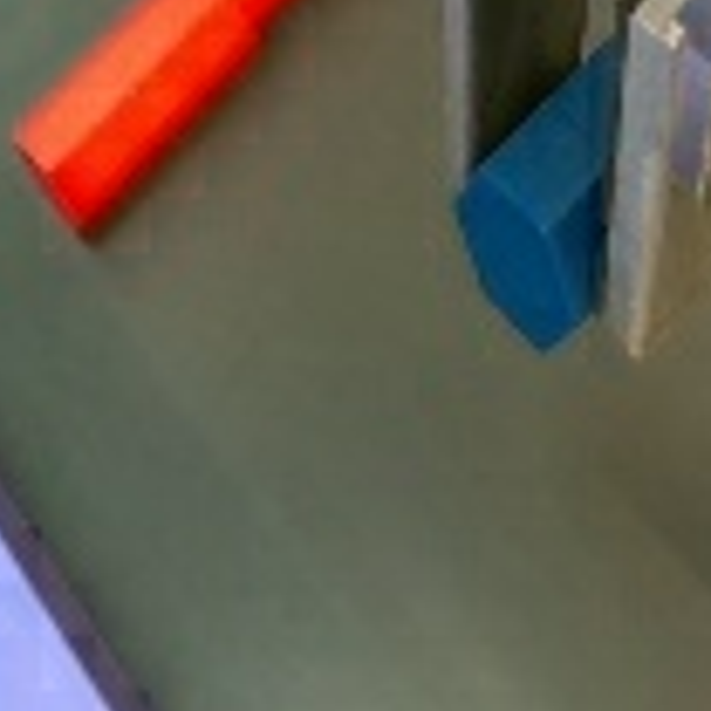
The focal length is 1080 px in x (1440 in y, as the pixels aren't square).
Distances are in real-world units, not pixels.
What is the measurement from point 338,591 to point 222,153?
0.300 ft

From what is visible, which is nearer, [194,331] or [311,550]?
[311,550]

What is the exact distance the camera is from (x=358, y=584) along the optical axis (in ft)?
0.713

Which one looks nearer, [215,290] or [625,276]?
[625,276]

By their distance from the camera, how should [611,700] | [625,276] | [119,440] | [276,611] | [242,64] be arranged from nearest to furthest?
[625,276]
[611,700]
[276,611]
[119,440]
[242,64]

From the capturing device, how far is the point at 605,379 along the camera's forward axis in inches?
8.84

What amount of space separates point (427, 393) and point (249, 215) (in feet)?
0.186

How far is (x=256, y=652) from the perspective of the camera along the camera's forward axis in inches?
8.50

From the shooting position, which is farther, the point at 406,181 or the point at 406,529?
the point at 406,181

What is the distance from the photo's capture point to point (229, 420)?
0.779 feet

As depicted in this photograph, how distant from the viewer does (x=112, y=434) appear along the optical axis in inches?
9.51

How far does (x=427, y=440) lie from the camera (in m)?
0.227

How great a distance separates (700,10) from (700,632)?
11.4 cm

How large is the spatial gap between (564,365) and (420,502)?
0.038 meters

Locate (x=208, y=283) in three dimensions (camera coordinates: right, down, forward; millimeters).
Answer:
(-32, -12, 252)

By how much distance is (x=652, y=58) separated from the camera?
116 mm

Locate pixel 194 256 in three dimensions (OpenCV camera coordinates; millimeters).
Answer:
(-36, -17, 256)

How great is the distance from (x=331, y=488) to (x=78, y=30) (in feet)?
0.406

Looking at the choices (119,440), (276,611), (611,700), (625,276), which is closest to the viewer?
(625,276)

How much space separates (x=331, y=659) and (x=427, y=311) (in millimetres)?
62

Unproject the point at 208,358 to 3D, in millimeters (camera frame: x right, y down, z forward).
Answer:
(-32, 1, 245)

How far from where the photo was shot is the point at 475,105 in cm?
14.7

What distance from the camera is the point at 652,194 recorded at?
4.88 inches
